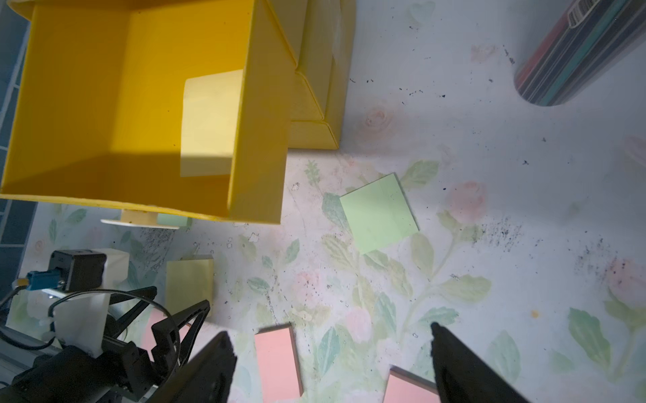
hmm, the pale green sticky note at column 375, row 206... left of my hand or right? Right.
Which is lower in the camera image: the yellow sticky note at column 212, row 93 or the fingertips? The fingertips.
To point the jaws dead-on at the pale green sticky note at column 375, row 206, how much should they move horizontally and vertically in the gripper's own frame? Right 2.4 inches, down 1.6 inches.
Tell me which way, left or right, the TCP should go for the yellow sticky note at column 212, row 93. Left.
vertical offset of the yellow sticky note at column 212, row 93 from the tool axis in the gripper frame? Up 3.3 inches.
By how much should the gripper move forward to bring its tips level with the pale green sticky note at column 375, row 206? 8.0 inches.
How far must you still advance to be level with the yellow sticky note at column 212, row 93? 5.2 inches.
